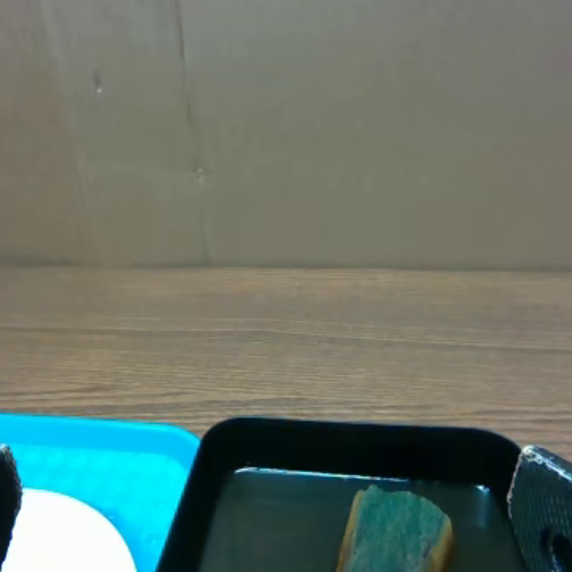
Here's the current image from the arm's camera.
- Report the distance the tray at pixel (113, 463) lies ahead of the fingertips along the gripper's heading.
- 19.6cm or so.
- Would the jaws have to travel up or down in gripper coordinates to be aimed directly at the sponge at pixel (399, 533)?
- Shift down.
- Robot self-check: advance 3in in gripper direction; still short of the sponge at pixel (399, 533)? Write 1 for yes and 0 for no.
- 1
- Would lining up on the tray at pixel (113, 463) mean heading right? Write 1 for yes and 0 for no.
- 0
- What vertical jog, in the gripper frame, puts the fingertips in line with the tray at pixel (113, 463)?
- You'd move 18.6cm down.
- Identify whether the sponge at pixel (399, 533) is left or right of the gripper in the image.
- It's right for the sponge at pixel (399, 533).
